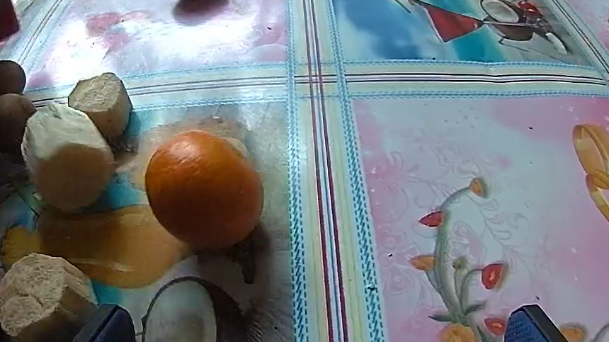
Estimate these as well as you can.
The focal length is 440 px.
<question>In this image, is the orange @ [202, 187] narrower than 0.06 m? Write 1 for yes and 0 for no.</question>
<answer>1</answer>
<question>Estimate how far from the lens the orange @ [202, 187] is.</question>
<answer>0.106 m.</answer>
